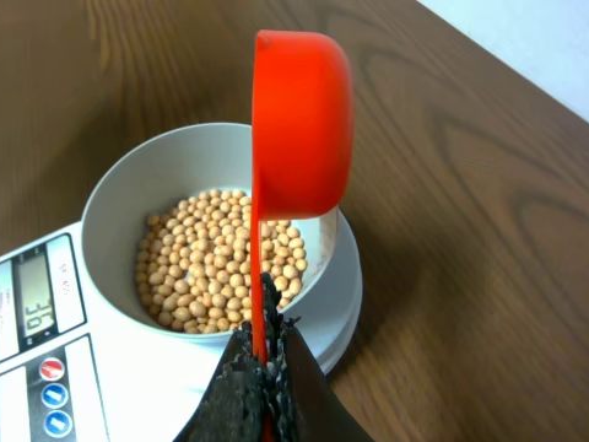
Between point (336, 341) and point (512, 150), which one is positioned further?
point (512, 150)

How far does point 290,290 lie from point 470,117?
24.6 centimetres

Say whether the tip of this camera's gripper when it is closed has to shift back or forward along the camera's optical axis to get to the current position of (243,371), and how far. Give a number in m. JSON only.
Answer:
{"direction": "back", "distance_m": 0.018}

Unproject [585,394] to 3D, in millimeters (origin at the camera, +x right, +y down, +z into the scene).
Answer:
(153, 92, 227)

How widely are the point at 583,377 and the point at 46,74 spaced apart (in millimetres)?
490

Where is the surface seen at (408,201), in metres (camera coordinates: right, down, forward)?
(0.081, -0.014, 0.297)

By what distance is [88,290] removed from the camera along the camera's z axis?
0.732ft

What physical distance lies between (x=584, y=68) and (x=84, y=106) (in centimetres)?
42.2

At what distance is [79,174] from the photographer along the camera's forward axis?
0.990ft

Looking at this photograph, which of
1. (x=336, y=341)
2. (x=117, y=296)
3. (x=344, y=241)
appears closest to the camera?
(x=117, y=296)

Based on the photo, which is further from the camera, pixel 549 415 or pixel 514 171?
pixel 514 171

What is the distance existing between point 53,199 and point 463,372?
0.30 meters

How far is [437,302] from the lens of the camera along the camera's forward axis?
0.829ft

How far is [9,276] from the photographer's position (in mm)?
231

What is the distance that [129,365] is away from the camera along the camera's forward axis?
19.9 centimetres

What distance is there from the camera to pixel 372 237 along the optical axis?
0.913 ft

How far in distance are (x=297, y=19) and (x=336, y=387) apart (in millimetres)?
380

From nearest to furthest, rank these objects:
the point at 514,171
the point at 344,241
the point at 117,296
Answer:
the point at 117,296 → the point at 344,241 → the point at 514,171

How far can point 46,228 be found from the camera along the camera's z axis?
0.892ft

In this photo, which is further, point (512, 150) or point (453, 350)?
point (512, 150)

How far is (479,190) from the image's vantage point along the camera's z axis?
11.99 inches

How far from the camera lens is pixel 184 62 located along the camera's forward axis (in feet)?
1.28

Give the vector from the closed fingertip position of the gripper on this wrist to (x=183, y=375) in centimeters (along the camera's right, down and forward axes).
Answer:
(-4.6, 4.3, 10.2)

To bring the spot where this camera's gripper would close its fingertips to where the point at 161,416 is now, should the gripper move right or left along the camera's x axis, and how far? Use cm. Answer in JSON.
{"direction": "left", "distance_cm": 5.4}

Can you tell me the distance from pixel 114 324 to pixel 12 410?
0.212 ft

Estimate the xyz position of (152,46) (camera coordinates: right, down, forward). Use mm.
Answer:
(-149, -185, 404)

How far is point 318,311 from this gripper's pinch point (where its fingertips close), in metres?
0.11
